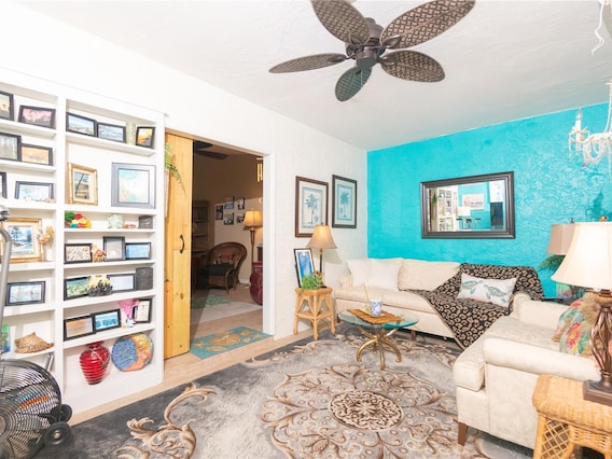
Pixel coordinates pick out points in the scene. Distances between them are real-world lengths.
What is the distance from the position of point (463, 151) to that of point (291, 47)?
3.02m

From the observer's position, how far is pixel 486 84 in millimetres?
2830

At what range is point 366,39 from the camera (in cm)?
172

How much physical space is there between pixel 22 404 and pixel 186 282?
5.10 ft

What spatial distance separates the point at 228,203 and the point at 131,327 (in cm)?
537

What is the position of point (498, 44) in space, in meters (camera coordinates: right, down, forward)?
(1.46, -1.40, 2.22)

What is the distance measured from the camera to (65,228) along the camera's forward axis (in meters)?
2.08

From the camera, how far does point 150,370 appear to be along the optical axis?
2.45 m

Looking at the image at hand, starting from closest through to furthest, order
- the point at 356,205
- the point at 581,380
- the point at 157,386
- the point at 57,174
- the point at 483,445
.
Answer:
the point at 581,380, the point at 483,445, the point at 57,174, the point at 157,386, the point at 356,205

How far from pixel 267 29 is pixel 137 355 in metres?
2.71

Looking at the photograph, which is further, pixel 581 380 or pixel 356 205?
pixel 356 205

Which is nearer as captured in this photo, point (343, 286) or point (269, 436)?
point (269, 436)

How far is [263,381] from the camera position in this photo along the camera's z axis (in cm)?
248

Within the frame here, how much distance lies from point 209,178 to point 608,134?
303 inches

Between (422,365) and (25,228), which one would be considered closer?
(25,228)

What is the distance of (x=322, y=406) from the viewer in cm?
210

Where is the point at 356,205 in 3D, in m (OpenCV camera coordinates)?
(0.84, -0.40, 4.92)

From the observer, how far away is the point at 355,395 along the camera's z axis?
224 centimetres

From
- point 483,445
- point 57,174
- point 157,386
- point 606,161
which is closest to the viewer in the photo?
point 483,445

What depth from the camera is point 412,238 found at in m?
4.65

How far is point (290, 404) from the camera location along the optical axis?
2.13 m

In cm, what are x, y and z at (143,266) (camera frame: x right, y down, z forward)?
(-139, 32, 255)

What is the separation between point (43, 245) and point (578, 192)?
5139mm
